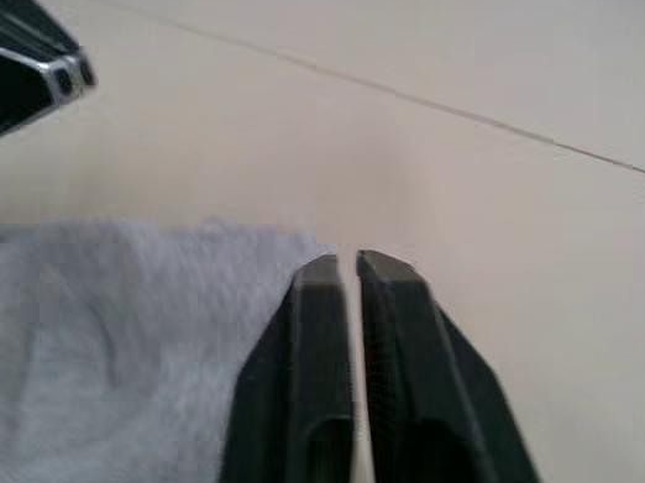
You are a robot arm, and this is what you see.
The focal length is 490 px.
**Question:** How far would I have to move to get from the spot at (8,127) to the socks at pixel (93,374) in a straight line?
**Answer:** Approx. 0.059 m.

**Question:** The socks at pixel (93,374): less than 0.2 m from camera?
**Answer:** Yep.

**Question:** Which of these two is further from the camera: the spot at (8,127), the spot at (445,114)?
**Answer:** The spot at (445,114).

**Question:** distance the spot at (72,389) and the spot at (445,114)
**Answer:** Approx. 0.220 m.

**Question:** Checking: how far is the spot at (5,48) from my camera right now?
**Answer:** Approx. 0.090 m.

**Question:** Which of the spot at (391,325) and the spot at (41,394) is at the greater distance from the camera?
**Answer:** The spot at (41,394).

